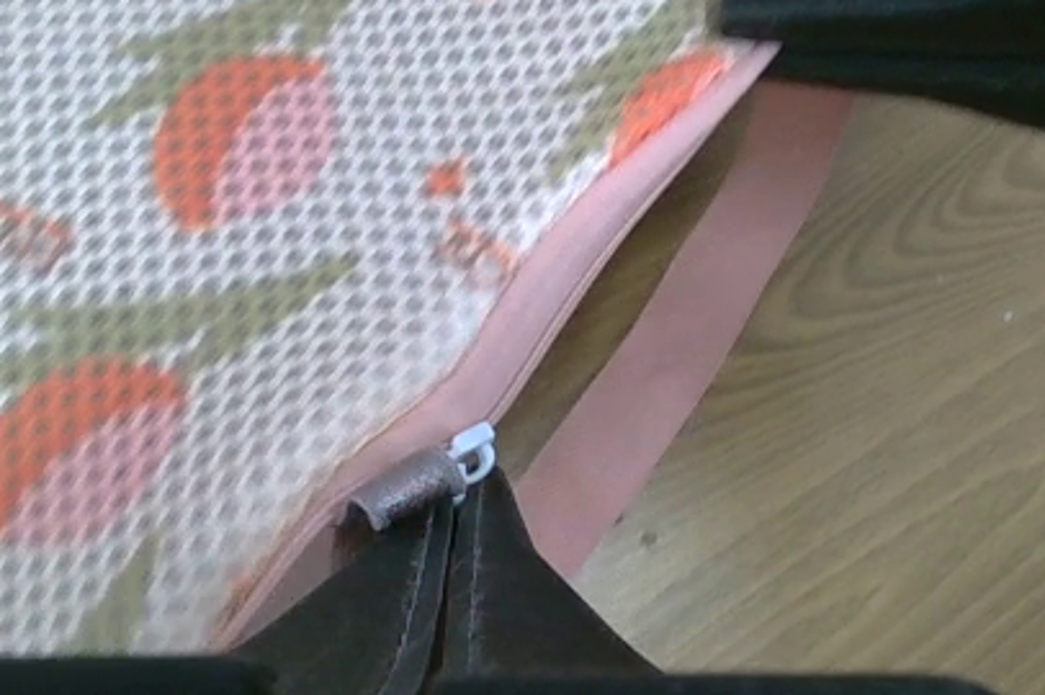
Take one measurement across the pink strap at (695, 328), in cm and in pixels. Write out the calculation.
Real size ≈ 2.4 cm
Opposite edges: (649, 301), (728, 348)
Size in the image = √((728 − 649)² + (348 − 301)²) = 92 px
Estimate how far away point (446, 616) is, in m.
0.091
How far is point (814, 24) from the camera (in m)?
0.137
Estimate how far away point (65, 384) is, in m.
0.137
